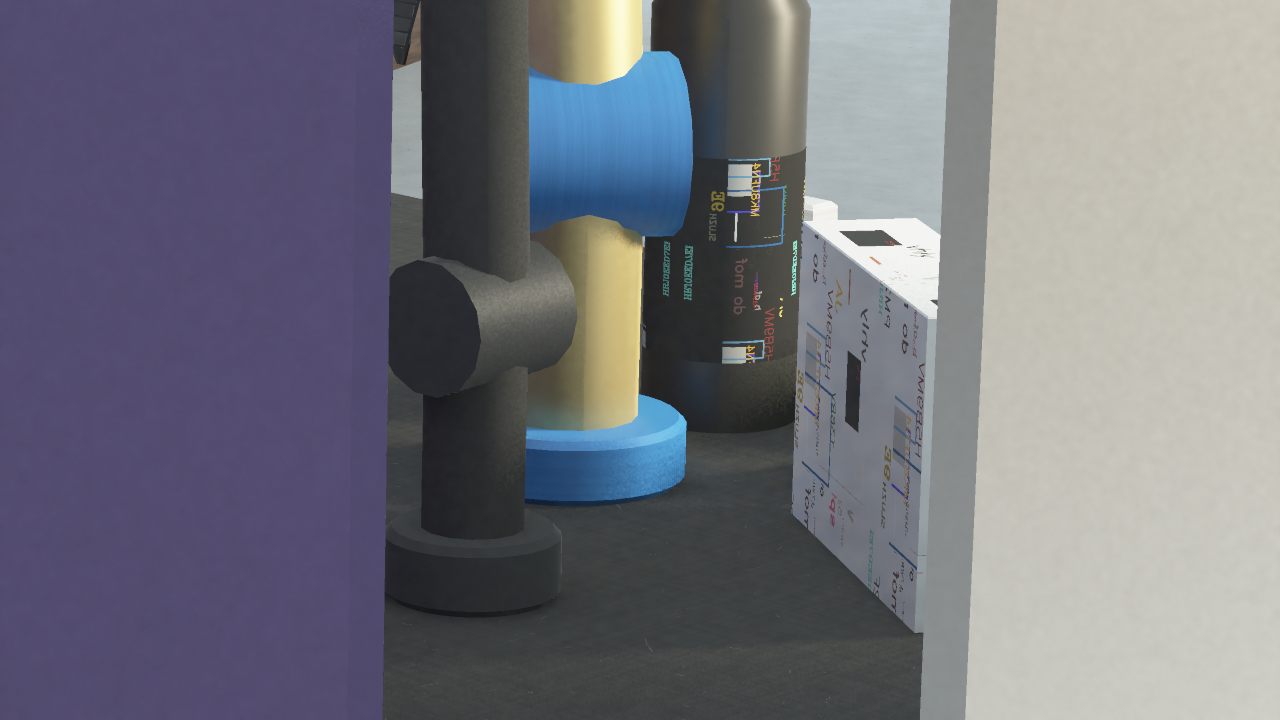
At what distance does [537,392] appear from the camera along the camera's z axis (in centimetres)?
264.2

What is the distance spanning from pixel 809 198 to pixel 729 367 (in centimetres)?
143.3

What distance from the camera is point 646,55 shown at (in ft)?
8.667

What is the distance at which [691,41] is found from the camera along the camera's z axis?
107.85 inches

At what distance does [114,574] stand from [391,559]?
15.98 inches

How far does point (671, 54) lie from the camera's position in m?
2.646

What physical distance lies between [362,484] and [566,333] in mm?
497

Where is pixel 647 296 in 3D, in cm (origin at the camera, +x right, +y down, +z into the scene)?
(0.4, -3.5, 279.8)

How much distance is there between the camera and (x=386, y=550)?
2447 millimetres

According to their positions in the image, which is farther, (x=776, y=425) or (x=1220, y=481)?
(x=776, y=425)

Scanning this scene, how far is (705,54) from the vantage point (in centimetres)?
273.8

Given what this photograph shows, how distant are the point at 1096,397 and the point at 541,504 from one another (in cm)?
87.4

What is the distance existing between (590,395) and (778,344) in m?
0.181

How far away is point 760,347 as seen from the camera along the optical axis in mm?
2780

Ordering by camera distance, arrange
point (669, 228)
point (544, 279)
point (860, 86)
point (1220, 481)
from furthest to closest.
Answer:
point (860, 86) → point (669, 228) → point (544, 279) → point (1220, 481)

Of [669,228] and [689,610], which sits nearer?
[689,610]

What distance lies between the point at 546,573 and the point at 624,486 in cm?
19.8

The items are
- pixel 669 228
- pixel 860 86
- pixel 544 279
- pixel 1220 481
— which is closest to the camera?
pixel 1220 481

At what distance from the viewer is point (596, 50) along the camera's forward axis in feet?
8.554

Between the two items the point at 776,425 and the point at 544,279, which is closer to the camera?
the point at 544,279

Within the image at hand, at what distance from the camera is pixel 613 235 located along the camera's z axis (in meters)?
2.626

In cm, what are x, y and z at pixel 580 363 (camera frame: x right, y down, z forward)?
(-3.1, 0.2, 263.5)

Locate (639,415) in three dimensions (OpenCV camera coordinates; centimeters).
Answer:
(0.0, 3.0, 267.9)
